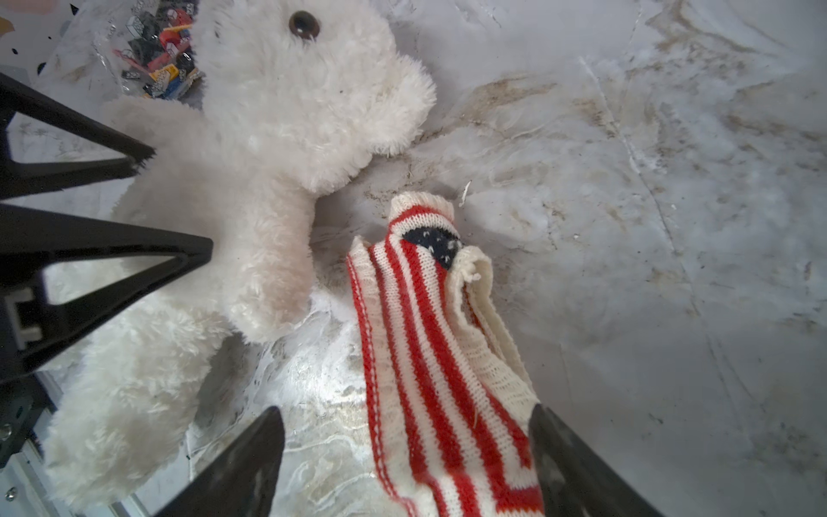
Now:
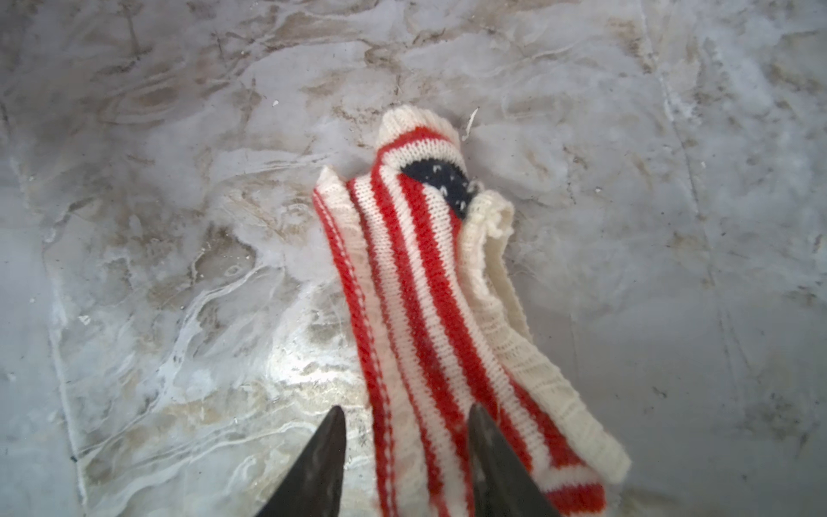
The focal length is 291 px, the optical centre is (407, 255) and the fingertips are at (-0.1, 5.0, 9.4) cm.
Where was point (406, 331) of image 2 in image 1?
[407, 355]
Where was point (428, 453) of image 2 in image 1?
[415, 444]
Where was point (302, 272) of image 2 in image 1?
[343, 315]
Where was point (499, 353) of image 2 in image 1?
[481, 373]
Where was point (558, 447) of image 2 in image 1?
[524, 448]
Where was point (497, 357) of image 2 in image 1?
[477, 375]
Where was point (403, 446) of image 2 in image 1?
[389, 436]
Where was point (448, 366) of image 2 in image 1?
[437, 381]
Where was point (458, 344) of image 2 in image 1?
[443, 363]
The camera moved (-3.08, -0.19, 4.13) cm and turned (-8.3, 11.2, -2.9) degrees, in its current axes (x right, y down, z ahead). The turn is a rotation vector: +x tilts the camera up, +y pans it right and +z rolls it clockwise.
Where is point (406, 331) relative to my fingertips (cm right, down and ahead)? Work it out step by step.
Match in image 1: (407, 355)
Lens distortion: small
Without the rotation = (407, 355) rotated by (8.3, -11.2, 2.9) degrees = (346, 310)
Disparity in x = 346 - 406 = -60 px
Pixels from centre = 346 - 407 = -61 px
Depth = (focal length * move right - pixels from centre * move ahead) / disparity = (291 * (-3.08) - (-61) * 4.13) / (-60) = (-896.28 - (-251.93)) / (-60) = -644.35 / (-60) = 10.7 cm
Right of the camera ~ 0.0 cm
Down from the camera ~ 2.6 cm
Offset = (right, down, depth) - fingertips = (0.0, 2.6, 10.7) - (-0.1, 5.0, 9.4) = (0.1, -2.4, 1.3) cm
Is that point where the fingertips would close? no
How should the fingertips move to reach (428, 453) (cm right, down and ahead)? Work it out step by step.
Match in image 1: (415, 444)
Lens distortion: small
Without the rotation = (415, 444) rotated by (8.3, -11.2, 2.9) degrees = (351, 390)
Disparity in x = 351 - 428 = -77 px
Pixels from centre = 351 - 407 = -56 px
Depth = (focal length * move right - pixels from centre * move ahead) / disparity = (291 * (-3.08) - (-56) * 4.13) / (-77) = (-896.28 - (-231.28)) / (-77) = -665 / (-77) = 8.6 cm
Right of the camera ~ 0.6 cm
Down from the camera ~ 5.5 cm
Offset = (right, down, depth) - fingertips = (0.6, 5.5, 8.6) - (-0.1, 5.0, 9.4) = (0.7, 0.5, -0.8) cm
Is that point where the fingertips would close? yes
